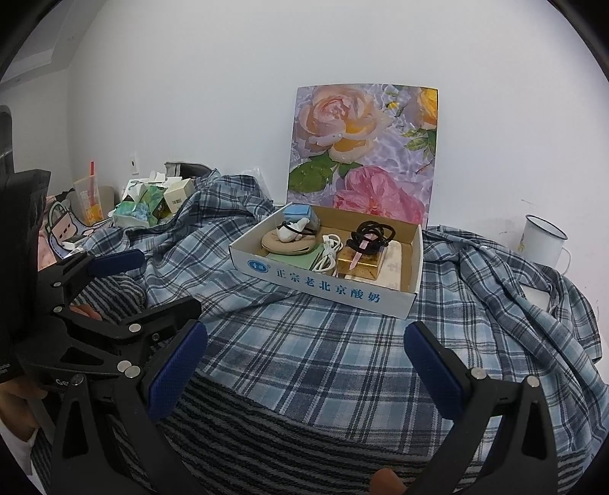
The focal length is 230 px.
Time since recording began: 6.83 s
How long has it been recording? It has been recording for 6.83 seconds.
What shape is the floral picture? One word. Rectangular
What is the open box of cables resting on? The open box of cables is on the blue plaid cloth.
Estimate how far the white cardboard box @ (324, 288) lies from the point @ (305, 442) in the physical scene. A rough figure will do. roughly 16 cm
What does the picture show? A gripper reaches toward a table covered in plaid cloth, with a shallow box of small items and cables, a floral picture and a white mug.
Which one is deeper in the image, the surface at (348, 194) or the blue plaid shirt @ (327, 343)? the surface at (348, 194)
